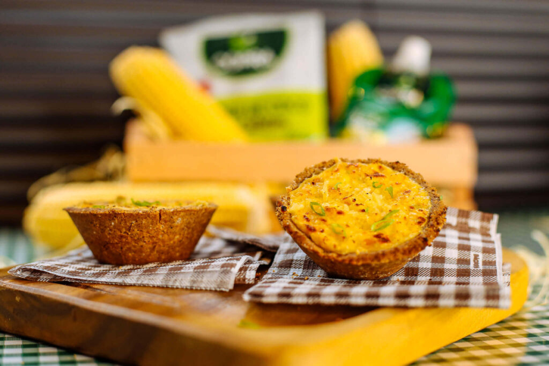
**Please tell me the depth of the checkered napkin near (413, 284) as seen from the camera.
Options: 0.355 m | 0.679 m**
0.355 m

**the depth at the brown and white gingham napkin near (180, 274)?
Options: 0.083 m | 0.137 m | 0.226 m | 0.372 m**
0.372 m

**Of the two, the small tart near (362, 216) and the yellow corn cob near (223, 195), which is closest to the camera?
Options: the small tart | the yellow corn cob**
the small tart

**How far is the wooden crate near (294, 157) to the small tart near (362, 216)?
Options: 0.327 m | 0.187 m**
0.327 m

